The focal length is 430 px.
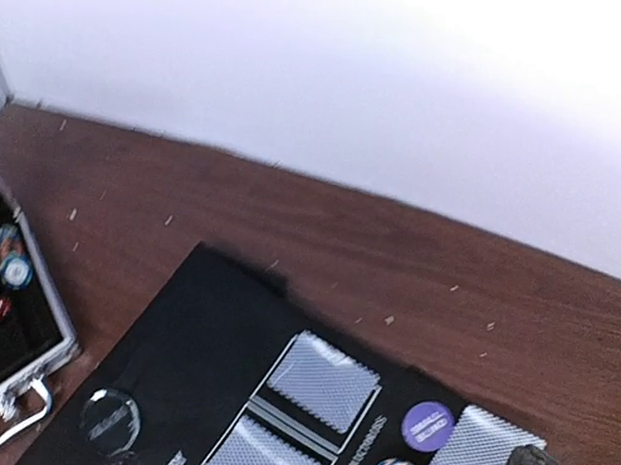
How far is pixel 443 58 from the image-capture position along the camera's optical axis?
0.38 meters

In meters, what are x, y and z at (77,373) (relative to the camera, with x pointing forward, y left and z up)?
(0.374, 0.238, -0.141)

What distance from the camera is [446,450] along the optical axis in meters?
0.34

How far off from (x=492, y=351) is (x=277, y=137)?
1.183 ft

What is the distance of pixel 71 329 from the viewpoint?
37.5 cm

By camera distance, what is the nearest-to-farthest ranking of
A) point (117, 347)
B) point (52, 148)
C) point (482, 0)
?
point (482, 0)
point (117, 347)
point (52, 148)

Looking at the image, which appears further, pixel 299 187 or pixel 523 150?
pixel 299 187

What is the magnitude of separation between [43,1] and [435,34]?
0.55 meters

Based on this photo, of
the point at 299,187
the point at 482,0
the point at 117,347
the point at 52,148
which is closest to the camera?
the point at 482,0

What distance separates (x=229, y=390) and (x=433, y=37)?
0.38 m

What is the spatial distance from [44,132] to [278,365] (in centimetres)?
54.7

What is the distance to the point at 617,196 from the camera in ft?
1.30

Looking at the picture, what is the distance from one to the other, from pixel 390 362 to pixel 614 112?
333mm

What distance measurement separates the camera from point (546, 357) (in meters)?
0.40

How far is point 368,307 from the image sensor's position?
0.43 m

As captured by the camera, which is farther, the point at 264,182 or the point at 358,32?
the point at 264,182

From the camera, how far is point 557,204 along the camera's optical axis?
0.44 meters

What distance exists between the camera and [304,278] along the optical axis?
453 mm

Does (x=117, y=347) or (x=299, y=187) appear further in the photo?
(x=299, y=187)

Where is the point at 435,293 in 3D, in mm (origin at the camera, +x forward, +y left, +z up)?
(447, -136, -66)

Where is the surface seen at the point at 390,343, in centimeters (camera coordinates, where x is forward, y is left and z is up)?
(41.0, -7.9, -11.0)

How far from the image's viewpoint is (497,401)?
1.221 feet

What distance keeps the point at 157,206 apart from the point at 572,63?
48.5 centimetres
